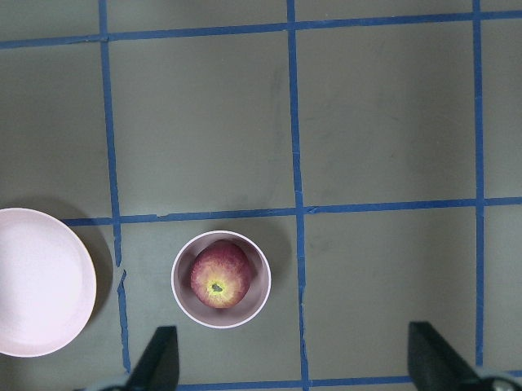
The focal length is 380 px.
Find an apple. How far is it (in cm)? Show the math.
Position in the image: (222, 272)
Edges: (198, 297), (243, 252)
Size in the image = √((243 − 198)² + (297 − 252)²) = 64 px
Actual size ≈ 7.4 cm
Distance = focal length × actual size ÷ size in the image = 380 × 7.4 ÷ 64 = 43.9 cm
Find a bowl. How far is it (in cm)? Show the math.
Position in the image: (216, 318)
Edges: (171, 279), (271, 279)
Size in the image = 271 − 171 = 100 px
Actual size ≈ 12.0 cm
Distance = focal length × actual size ÷ size in the image = 380 × 12.0 ÷ 100 = 45.6 cm
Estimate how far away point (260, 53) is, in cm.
48.5
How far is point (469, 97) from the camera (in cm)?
48.3
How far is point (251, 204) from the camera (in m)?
0.499
